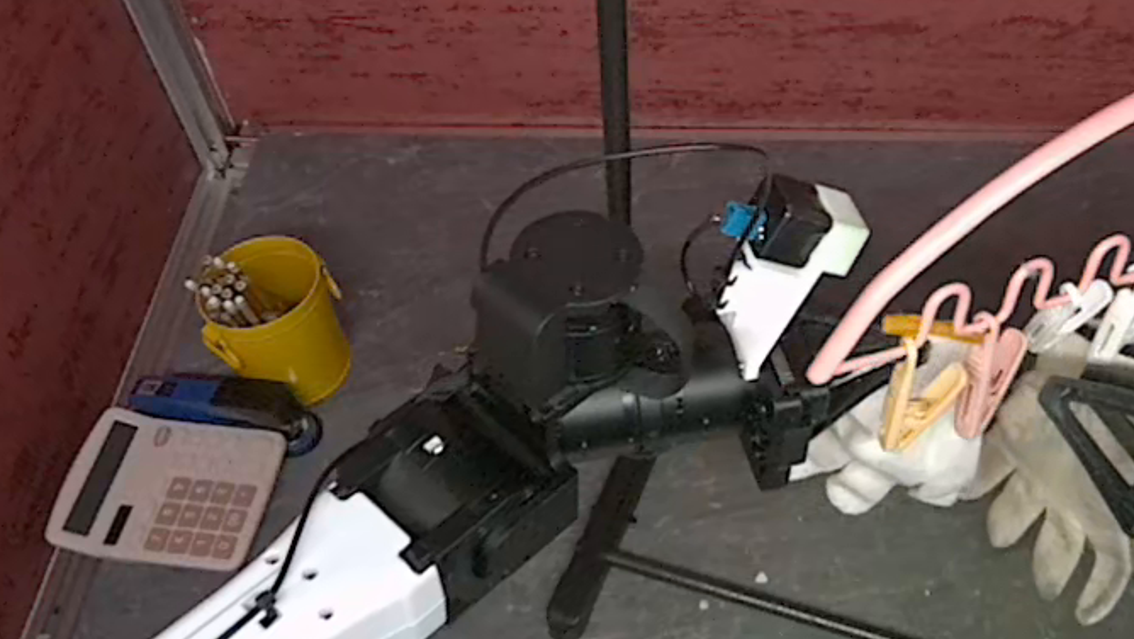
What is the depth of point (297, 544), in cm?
49.0
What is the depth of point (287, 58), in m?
1.194
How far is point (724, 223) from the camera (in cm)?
53.6
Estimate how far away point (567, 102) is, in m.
1.237
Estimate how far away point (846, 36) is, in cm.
116.2
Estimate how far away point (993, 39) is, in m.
1.162
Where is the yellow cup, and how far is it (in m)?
(275, 313), 0.948 m
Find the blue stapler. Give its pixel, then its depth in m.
(262, 407), 0.975 m
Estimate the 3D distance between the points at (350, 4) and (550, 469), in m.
0.739
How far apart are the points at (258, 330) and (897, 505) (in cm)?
51.7
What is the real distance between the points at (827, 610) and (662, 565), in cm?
13.0
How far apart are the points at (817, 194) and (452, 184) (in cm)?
72.1
